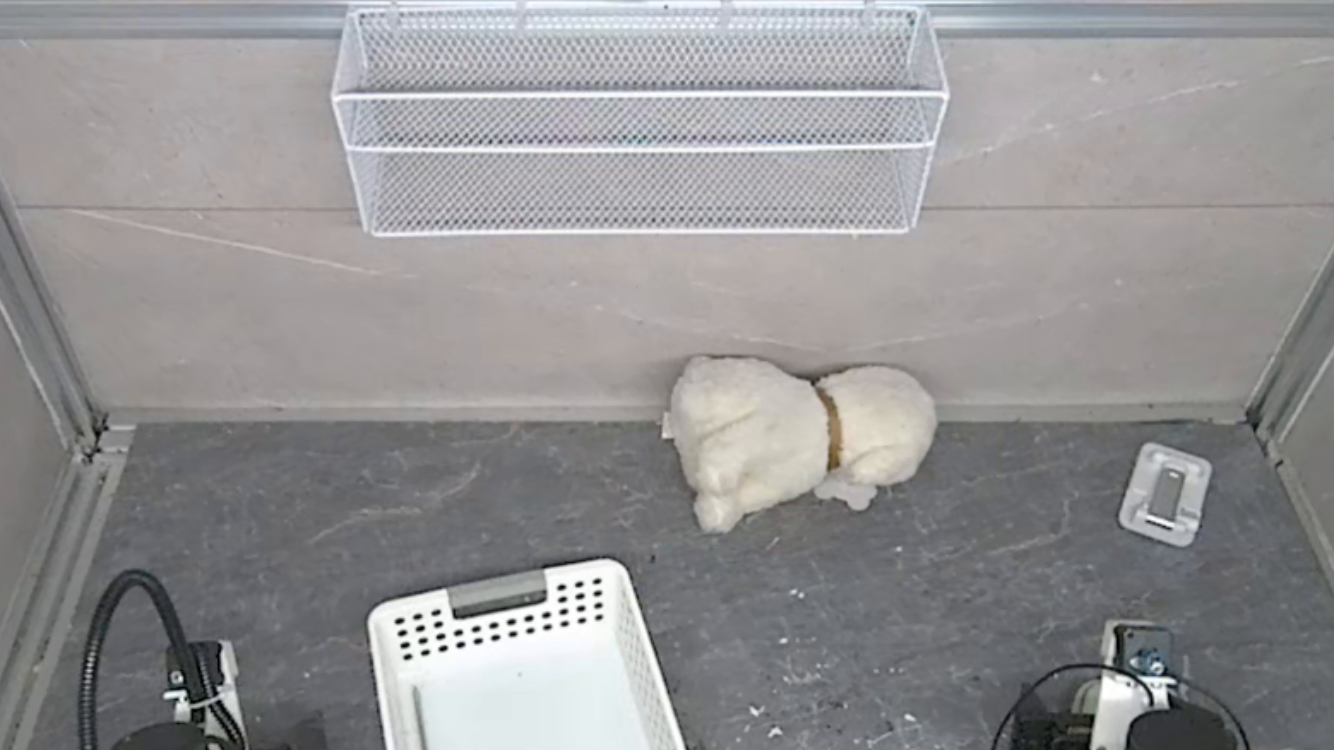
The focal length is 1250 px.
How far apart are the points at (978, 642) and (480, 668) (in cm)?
42.4
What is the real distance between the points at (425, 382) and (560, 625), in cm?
33.8
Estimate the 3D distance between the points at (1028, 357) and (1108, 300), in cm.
9.0
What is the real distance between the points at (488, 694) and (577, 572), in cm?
12.6
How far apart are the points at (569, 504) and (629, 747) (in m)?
0.265
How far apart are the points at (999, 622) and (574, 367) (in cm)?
46.6
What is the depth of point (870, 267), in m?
1.134
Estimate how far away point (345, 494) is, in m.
1.176
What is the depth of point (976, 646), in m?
1.068
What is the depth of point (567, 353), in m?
1.211
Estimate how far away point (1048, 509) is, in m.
1.165
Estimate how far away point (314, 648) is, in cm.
106.5
